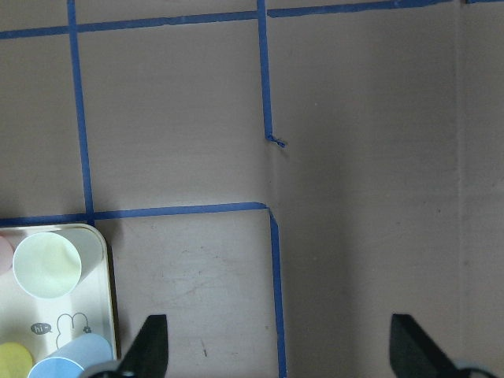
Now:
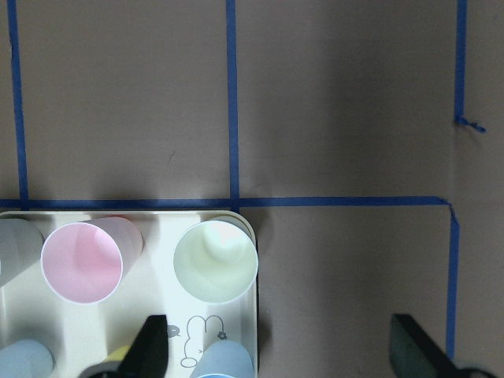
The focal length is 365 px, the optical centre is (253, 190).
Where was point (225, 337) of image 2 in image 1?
[90, 331]
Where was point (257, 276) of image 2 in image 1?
[114, 277]
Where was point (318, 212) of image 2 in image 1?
[160, 220]
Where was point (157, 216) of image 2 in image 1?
[24, 231]
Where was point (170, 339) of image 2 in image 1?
[44, 335]
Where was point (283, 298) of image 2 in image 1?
[137, 295]
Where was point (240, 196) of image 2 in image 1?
[94, 210]
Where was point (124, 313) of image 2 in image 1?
[2, 316]
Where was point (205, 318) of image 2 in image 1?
[71, 315]
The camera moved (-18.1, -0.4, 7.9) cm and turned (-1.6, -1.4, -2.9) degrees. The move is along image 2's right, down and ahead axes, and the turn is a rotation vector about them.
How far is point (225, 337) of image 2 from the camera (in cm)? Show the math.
Match in image 1: (90, 331)
Lens distortion: small
With the camera's turn undone = (90, 331) rotated by (1.6, 1.4, 2.9) degrees = (96, 310)
Shift in x = 96 - 225 = -129 px
Pixels from centre = 96 - 253 = -157 px
Depth = (focal length · move right - pixels from centre · move ahead) / shift = (365 · (-18.1) - (-157) · 7.9) / (-129) = (-6606.5 - (-1240.3)) / (-129) = -5366.2 / (-129) = 41.6 cm
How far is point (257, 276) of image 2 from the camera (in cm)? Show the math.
Match in image 1: (114, 277)
Lens distortion: small
With the camera's turn undone = (114, 277) rotated by (1.6, 1.4, 2.9) degrees = (121, 259)
Shift in x = 121 - 257 = -136 px
Pixels from centre = 121 - 253 = -132 px
Depth = (focal length · move right - pixels from centre · move ahead) / shift = (365 · (-18.1) - (-132) · 7.9) / (-136) = (-6606.5 - (-1042.8)) / (-136) = -5563.7 / (-136) = 40.9 cm
